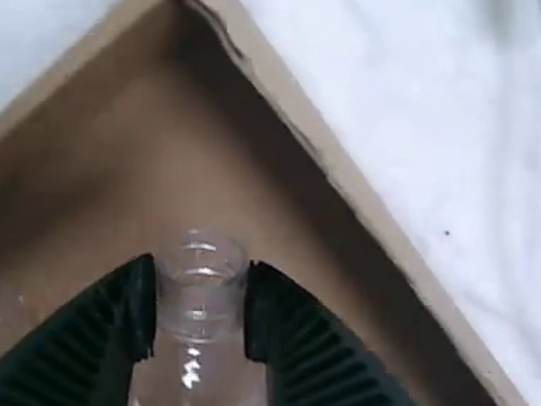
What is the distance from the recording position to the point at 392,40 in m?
0.167

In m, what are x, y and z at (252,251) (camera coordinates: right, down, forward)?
(-0.005, 0.014, 0.188)

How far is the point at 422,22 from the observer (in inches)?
6.50

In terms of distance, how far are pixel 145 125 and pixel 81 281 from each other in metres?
0.055

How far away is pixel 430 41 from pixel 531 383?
0.325ft

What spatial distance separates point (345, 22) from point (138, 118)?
0.063 meters

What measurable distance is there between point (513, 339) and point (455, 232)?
3.5 cm

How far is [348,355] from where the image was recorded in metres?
0.108

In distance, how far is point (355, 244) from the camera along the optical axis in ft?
0.598

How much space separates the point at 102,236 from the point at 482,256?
0.110 meters

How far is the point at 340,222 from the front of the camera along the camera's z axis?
0.594 feet

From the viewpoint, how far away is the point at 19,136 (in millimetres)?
146

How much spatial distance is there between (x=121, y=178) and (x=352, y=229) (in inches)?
2.72

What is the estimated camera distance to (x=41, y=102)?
0.445 ft

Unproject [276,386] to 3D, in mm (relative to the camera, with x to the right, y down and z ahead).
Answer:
(1, 29, 102)

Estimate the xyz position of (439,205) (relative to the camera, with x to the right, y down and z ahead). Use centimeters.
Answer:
(4.5, 0.1, 17.7)

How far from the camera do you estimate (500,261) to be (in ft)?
0.589

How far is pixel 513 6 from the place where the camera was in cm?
16.1
